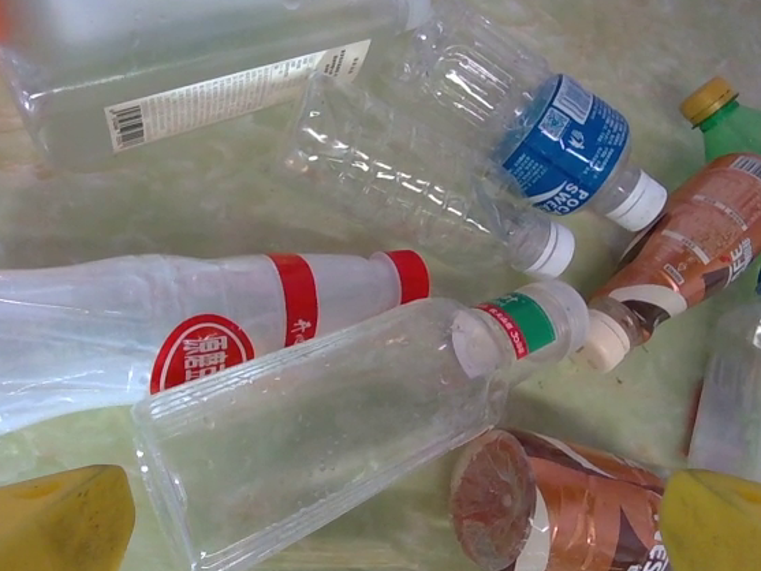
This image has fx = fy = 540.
Which of the blue-labelled bottle located at x=558, y=137 or the white bottle located at x=120, y=60 is the shorter distance from the camera?
Answer:
white bottle
